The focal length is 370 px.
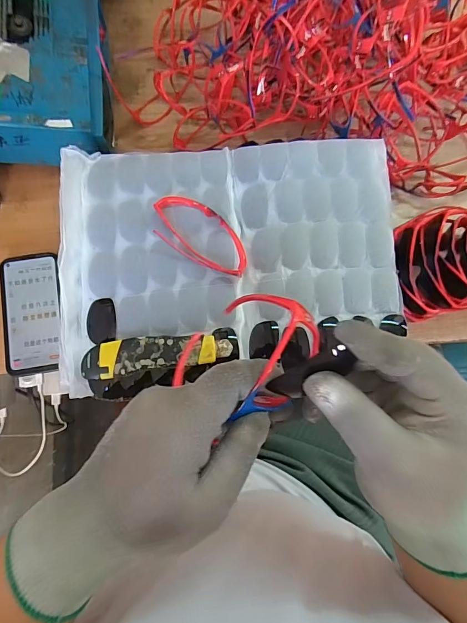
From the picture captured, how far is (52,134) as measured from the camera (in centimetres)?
47.2

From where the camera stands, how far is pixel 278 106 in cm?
54.0

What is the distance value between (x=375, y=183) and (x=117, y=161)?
1.048 feet

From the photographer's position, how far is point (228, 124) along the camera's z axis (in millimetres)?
577

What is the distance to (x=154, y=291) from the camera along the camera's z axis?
0.428 m

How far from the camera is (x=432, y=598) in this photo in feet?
0.838

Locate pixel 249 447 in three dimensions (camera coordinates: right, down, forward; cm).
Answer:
(0.9, 7.8, 21.0)

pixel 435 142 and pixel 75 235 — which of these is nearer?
pixel 75 235

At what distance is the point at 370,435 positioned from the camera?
0.632ft

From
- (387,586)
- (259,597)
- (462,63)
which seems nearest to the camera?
(259,597)

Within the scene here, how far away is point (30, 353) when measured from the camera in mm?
502

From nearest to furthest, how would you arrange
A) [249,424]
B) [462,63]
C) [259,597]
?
[249,424] < [259,597] < [462,63]

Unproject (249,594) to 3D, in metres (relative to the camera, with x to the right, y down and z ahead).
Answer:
(0.011, 0.189, 0.245)

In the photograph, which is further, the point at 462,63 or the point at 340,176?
the point at 462,63

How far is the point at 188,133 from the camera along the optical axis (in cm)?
56.6

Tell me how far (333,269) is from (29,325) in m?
0.414

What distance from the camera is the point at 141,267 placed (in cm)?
43.2

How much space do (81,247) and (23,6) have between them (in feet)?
1.149

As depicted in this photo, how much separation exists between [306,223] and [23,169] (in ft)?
1.407

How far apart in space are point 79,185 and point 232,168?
0.607 ft

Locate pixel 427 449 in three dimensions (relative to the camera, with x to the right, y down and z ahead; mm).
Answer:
(100, 71, 188)

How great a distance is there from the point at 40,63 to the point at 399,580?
66.2 centimetres

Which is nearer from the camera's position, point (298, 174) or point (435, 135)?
point (298, 174)
